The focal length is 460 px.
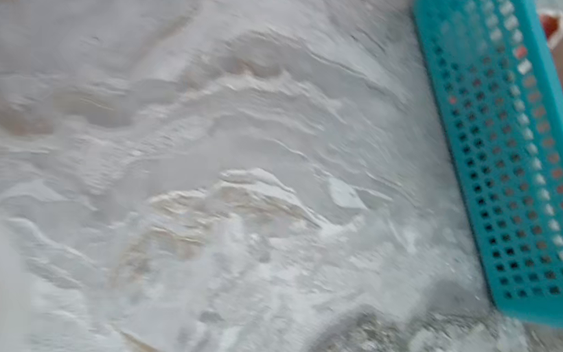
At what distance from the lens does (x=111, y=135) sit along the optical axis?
0.276m

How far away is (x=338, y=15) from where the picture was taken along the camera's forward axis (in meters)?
0.417

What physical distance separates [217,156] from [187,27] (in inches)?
3.48

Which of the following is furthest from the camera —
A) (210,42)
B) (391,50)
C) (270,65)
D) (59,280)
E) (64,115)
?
(391,50)

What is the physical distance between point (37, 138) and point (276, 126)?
16.4 cm

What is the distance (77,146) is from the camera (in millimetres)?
262

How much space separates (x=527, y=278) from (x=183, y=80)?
0.292 meters

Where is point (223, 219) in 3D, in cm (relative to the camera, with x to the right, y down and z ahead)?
(-4.0, 2.7, 29.9)

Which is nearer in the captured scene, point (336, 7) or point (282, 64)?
point (282, 64)

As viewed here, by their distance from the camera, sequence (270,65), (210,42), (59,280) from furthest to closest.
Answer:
(270,65) → (210,42) → (59,280)

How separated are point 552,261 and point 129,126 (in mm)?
307

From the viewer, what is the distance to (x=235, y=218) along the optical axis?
0.303 metres

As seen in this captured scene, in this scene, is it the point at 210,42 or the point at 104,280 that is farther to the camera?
the point at 210,42

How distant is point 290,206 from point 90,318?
0.505 ft

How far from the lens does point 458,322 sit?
38.4cm

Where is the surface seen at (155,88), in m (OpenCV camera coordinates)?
(-0.084, -0.052, 0.302)

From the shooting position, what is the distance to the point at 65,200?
248 mm

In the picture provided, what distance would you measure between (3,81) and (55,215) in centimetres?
7.7

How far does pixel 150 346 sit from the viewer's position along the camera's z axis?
0.247 m

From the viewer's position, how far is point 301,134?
35.6 centimetres

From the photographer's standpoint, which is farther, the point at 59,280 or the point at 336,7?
the point at 336,7

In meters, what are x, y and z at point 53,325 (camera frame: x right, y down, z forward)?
(-0.122, 0.074, 0.224)

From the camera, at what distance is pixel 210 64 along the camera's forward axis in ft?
1.089
